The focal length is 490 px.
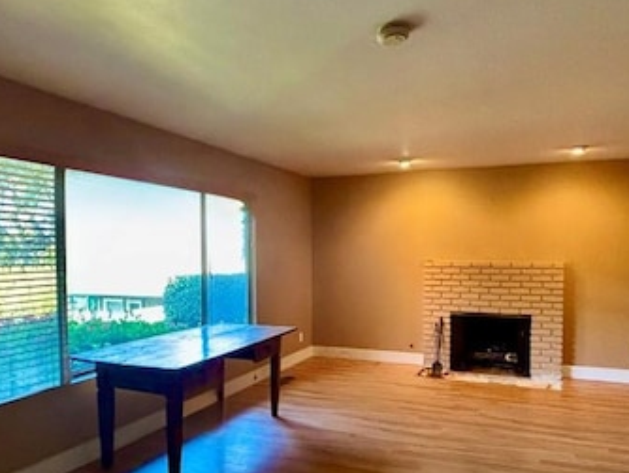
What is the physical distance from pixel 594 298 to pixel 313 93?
4.19 m

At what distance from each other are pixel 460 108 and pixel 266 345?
2.32m

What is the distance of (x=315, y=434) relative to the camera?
12.5ft

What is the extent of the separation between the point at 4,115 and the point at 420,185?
4.50m

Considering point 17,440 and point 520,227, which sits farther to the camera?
point 520,227

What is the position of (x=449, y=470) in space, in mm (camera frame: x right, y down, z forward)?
(907, 1571, 3123)

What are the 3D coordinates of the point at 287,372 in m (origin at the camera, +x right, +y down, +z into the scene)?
(-0.31, 1.66, 5.81)

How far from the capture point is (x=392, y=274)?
629 cm

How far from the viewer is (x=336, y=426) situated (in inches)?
156

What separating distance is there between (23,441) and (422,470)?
2504mm

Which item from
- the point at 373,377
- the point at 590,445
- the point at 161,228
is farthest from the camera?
the point at 373,377

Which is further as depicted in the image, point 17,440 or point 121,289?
point 121,289

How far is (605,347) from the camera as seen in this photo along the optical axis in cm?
529

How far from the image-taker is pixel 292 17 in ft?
7.05

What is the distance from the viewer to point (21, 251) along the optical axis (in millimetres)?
3025

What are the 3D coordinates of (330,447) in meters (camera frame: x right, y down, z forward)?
(0.13, 1.58, 3.53)

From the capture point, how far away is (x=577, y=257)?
5430 mm

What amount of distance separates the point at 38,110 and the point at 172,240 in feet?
5.13

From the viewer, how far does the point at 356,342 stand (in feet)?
21.2

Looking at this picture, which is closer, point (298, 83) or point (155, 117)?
point (298, 83)

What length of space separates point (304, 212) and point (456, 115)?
3227 millimetres

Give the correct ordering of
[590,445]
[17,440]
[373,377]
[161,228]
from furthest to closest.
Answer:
1. [373,377]
2. [161,228]
3. [590,445]
4. [17,440]

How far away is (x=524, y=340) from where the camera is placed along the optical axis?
18.1ft
